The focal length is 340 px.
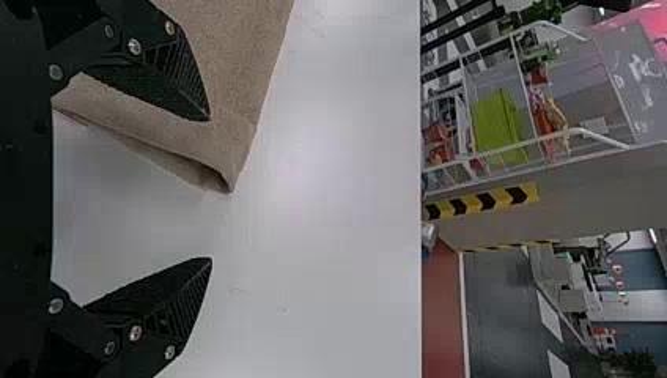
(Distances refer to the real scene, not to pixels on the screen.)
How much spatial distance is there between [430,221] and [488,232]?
48.9 cm

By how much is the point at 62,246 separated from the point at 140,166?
0.07 m

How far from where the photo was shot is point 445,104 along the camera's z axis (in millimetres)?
2715

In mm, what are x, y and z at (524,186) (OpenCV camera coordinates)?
(1164, -6, 2127)

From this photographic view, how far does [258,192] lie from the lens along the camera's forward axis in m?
0.31

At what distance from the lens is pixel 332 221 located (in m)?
0.38

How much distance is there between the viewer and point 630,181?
74.44 inches

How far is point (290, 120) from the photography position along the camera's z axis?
36.5cm

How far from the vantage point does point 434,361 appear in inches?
93.73

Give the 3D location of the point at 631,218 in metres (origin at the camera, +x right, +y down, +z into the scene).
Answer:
(1.880, 0.197, 2.172)

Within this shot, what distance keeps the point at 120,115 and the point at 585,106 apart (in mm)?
2587

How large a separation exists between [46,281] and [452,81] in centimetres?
331.8

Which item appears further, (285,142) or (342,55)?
(342,55)

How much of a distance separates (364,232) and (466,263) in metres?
3.23

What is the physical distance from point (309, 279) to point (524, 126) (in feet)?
5.90

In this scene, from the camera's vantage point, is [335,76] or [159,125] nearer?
[159,125]

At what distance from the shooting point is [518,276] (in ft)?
16.16

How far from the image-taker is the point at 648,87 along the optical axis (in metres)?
1.54

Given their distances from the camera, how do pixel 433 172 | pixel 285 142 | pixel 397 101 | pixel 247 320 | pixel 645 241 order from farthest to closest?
pixel 645 241 > pixel 433 172 > pixel 397 101 > pixel 285 142 > pixel 247 320

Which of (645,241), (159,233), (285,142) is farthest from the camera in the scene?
(645,241)

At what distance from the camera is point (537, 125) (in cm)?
155.6

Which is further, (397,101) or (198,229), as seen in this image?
(397,101)

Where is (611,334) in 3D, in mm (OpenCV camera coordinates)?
(8074, 4360, 10035)
